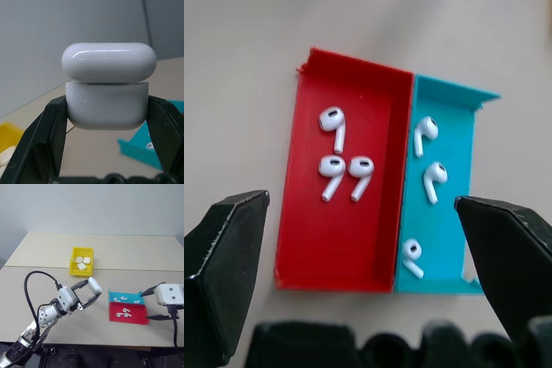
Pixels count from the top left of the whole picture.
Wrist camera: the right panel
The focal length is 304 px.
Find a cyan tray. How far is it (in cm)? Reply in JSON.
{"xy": [449, 153], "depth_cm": 24.1}
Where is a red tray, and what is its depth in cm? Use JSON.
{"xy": [297, 231], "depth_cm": 20.5}
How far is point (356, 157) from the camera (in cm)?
21.8
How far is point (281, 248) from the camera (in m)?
0.20
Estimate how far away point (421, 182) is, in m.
0.23
